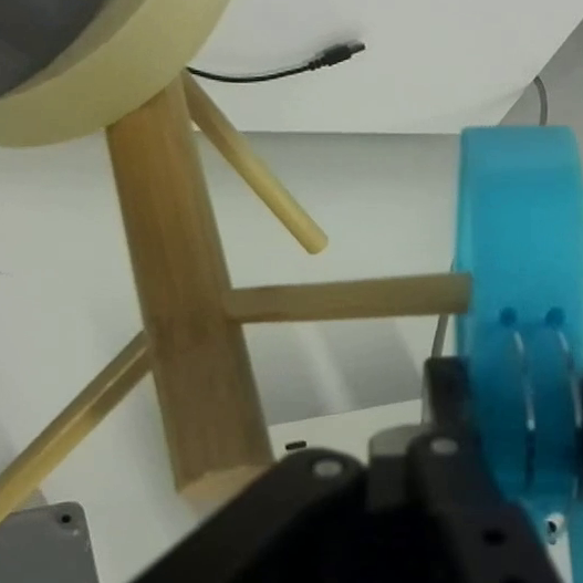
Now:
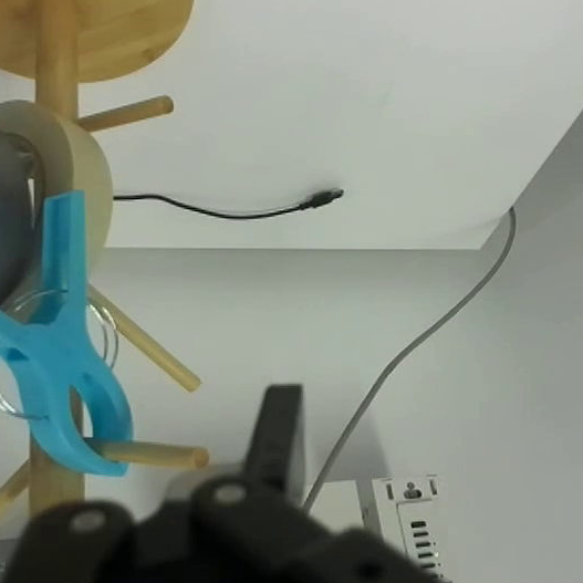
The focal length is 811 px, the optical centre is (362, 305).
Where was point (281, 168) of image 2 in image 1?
[296, 9]
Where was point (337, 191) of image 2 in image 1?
[356, 45]
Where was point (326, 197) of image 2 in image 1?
[342, 52]
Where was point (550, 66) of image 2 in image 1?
out of view
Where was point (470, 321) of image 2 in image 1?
hidden
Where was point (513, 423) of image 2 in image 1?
hidden
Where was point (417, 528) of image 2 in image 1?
hidden
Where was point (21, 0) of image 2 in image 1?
out of view
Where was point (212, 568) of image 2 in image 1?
on the gripper
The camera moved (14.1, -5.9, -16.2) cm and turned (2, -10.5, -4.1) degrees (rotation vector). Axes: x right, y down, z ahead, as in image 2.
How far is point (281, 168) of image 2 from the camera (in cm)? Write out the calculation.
Match in image 1: (296, 9)
Lens distortion: small
With the camera's turn undone = (296, 9) rotated by (-2, 10.5, 4.1) degrees = (465, 41)
Shift in x = 465 − 281 = 184 px
Pixels from centre = 465 − 362 = 103 px
Depth = (focal length × move right − pixels from centre × move ahead) ÷ shift = (811 × 14.1 − 103 × (-16.2)) ÷ 184 = (11435.1 − (-1668.6)) ÷ 184 = 13103.7 ÷ 184 = 71.2 cm
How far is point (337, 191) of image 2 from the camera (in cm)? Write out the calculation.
Match in image 1: (356, 45)
Lens distortion: small
With the camera's turn undone = (356, 45) rotated by (-2, 10.5, 4.1) degrees = (523, 77)
Shift in x = 523 − 337 = 186 px
Pixels from centre = 523 − 362 = 161 px
Depth = (focal length × move right − pixels from centre × move ahead) ÷ shift = (811 × 14.1 − 161 × (-16.2)) ÷ 186 = (11435.1 − (-2608.2)) ÷ 186 = 14043.3 ÷ 186 = 75.5 cm
